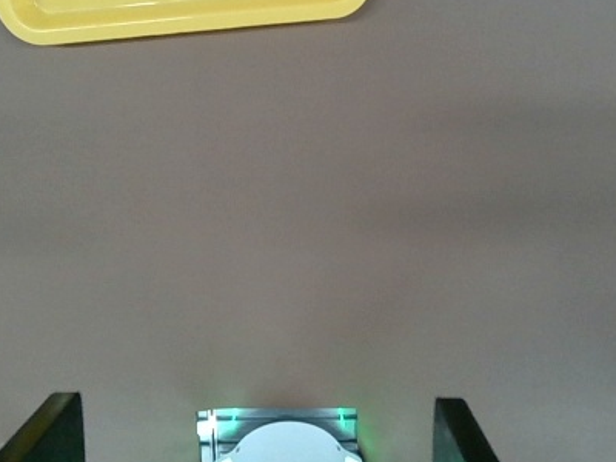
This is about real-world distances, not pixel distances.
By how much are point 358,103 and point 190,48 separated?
0.17m

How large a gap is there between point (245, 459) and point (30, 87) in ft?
1.57

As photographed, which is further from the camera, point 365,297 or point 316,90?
point 365,297

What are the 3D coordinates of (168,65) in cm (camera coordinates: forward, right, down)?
(55.9, -13.3, -15.9)

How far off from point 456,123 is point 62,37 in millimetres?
382

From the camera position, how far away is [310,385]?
73.1cm

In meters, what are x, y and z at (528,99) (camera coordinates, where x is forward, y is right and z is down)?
(0.584, 0.219, -0.131)

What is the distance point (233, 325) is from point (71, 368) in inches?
7.97

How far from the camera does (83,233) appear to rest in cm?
63.4

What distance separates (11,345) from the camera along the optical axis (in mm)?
694

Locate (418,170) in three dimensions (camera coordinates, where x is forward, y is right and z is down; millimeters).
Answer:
(613, 113, -63)

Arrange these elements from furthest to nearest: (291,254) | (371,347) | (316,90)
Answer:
1. (371,347)
2. (291,254)
3. (316,90)

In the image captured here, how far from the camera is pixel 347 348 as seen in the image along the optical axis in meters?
0.71

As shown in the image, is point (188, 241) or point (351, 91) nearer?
point (351, 91)

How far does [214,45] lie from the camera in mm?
552

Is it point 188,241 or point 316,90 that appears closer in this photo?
point 316,90

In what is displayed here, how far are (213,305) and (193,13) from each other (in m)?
0.32

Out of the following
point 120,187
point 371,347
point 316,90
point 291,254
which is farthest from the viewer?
point 371,347

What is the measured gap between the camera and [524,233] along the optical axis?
2.128 feet

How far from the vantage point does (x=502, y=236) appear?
0.65 m

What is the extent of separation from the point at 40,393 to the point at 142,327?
0.533 feet

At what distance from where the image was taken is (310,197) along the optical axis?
2.044 ft

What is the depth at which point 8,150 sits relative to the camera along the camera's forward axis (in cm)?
59.2
